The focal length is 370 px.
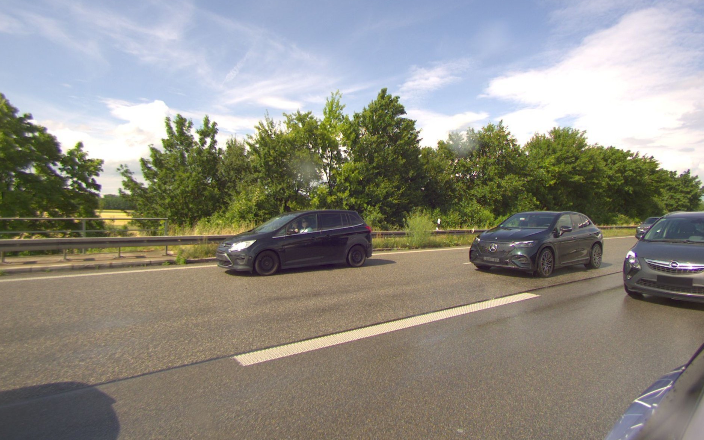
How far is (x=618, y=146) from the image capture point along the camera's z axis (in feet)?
147

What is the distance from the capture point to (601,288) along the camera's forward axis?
7856 mm

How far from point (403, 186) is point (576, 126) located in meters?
24.4

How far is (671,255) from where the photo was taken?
6.32 m

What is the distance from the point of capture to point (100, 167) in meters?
19.2

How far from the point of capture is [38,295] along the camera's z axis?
6528 millimetres

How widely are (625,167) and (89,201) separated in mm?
50354

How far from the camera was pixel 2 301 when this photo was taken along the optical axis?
6108 millimetres

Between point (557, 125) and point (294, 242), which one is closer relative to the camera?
point (294, 242)

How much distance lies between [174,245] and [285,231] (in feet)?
19.7

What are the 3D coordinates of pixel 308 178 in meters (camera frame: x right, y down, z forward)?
(-2.35, -2.16, 20.10)

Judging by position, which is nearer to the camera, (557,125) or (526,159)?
(526,159)

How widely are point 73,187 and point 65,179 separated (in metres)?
1.05

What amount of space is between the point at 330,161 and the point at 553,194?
2327cm

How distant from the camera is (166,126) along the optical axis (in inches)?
775

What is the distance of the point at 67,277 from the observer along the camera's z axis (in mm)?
8509

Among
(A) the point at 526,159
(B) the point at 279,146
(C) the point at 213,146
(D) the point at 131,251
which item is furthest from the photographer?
(A) the point at 526,159

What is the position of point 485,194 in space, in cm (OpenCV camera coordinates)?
(1056, -199, 2975)

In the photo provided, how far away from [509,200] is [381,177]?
46.5ft

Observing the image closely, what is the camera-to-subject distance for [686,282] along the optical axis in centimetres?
623

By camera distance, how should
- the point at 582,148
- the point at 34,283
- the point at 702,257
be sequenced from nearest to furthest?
the point at 702,257, the point at 34,283, the point at 582,148

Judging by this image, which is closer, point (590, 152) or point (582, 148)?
point (590, 152)

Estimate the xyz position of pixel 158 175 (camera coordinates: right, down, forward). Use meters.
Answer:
(-9.49, -2.09, 18.15)
